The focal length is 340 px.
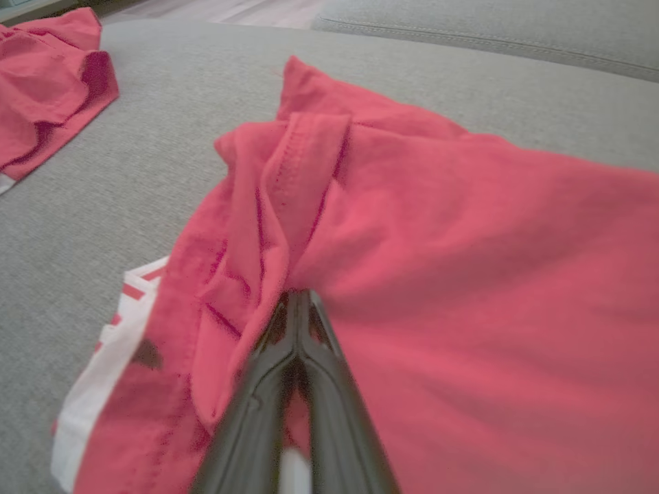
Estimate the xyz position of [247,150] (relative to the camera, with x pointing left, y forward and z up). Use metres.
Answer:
(0.027, 0.111, 0.031)

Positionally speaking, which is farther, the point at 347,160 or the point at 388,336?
the point at 347,160

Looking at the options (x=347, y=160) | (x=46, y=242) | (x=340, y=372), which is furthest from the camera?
(x=46, y=242)

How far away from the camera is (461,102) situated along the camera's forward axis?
21.0cm

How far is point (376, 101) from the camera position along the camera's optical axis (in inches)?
5.52

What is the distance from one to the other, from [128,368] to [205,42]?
12.74 inches

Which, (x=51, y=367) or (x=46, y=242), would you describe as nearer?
(x=51, y=367)

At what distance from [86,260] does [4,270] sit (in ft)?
0.139

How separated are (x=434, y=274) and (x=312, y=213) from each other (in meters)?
0.040

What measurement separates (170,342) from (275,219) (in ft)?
0.153

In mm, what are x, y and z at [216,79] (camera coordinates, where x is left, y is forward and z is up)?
(81, 243, 119)

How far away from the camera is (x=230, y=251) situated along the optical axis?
0.101 m

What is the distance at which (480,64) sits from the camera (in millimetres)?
259

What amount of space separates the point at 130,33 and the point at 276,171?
383 mm

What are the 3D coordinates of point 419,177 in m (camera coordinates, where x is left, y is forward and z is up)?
(-0.027, 0.110, 0.021)

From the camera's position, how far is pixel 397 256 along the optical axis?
98 mm

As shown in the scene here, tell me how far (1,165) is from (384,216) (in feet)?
0.706

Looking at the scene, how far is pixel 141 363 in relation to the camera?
3.26 inches

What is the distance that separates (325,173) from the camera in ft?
0.365

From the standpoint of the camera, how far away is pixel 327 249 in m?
0.101

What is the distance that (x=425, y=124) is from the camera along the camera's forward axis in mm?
132

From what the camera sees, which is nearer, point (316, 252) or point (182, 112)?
point (316, 252)

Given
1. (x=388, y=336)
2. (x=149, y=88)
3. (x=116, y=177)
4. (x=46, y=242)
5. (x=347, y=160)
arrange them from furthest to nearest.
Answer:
(x=149, y=88)
(x=116, y=177)
(x=46, y=242)
(x=347, y=160)
(x=388, y=336)
